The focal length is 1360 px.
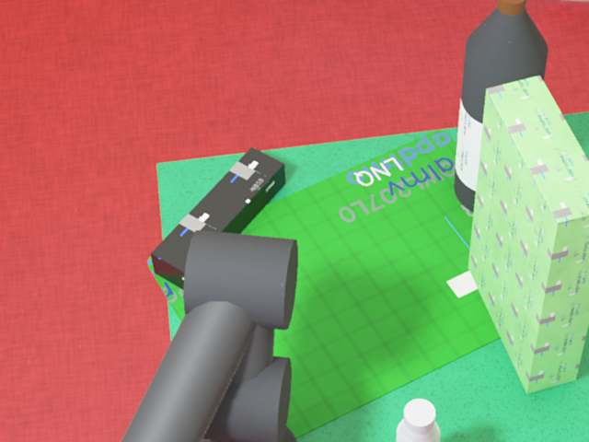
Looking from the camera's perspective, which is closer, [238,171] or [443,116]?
[238,171]

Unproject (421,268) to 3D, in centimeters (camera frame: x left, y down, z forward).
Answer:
(-14.6, 5.5, 156.9)

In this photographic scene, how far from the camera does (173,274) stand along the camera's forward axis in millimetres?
1550

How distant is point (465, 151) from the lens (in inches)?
61.11

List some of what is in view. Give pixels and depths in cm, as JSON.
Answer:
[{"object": "box", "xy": [533, 232], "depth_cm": 130.2}]

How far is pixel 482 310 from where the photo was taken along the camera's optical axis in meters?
1.53

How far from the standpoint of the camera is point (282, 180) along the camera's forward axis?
64.60 inches

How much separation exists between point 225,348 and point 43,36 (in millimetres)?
1943

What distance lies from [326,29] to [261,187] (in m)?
1.46

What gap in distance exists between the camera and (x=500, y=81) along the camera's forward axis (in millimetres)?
1434

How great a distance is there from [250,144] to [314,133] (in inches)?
5.23

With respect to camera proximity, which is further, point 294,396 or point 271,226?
point 271,226

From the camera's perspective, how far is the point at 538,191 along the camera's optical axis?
1.26 meters

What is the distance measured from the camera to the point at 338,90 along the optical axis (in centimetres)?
288.9

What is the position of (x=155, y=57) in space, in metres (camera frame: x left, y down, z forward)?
(0.302, -0.356, 2.972)

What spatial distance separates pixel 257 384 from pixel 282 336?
26.4 centimetres

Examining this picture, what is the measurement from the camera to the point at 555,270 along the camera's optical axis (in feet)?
4.22

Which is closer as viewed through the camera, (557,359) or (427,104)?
(557,359)
